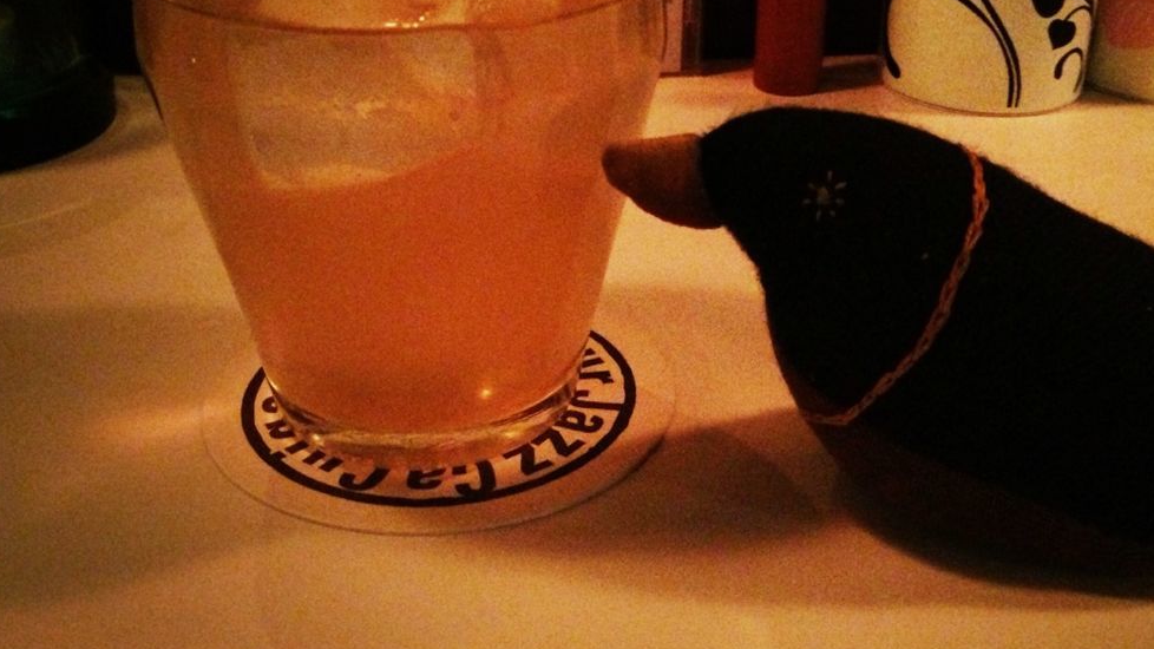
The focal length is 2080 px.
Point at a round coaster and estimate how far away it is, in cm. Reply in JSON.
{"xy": [446, 491], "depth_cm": 36.1}
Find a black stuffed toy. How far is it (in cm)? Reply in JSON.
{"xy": [992, 333], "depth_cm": 32.3}
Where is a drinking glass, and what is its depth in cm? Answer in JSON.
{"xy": [404, 76], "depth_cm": 33.5}
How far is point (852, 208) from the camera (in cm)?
32.7
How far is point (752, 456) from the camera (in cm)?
37.3
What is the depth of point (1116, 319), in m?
0.324
